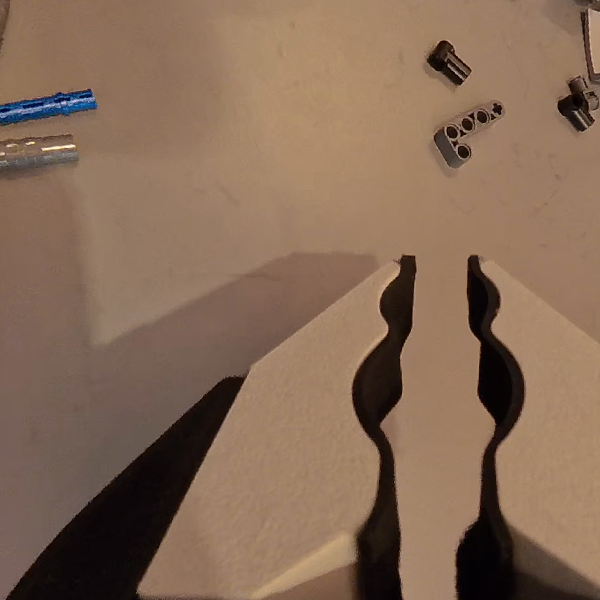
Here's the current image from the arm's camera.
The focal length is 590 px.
The spot at pixel column 83, row 421 and the spot at pixel column 557, row 516 differ in depth, and the closer of them is the spot at pixel column 557, row 516.
The blue pin at column 43, row 105 lies at roughly 182 mm from the camera.
Between the spot at pixel column 211, row 404 and the spot at pixel column 400, row 426, the lens is nearest to the spot at pixel column 211, row 404.
The z-distance from the camera to the spot at pixel column 482, row 279 is 116 mm.
The photo places the spot at pixel column 535, row 281 at a depth of 221 mm.
